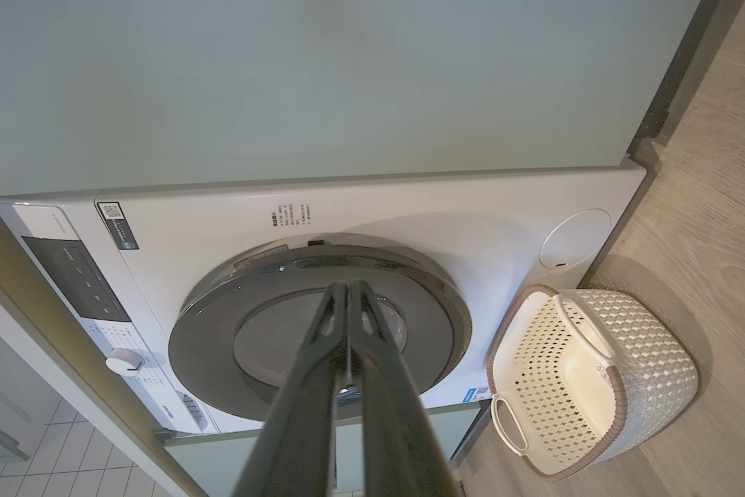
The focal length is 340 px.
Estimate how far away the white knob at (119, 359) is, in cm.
48.2
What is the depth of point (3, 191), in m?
0.312
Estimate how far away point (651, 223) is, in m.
0.454
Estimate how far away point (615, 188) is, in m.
0.436
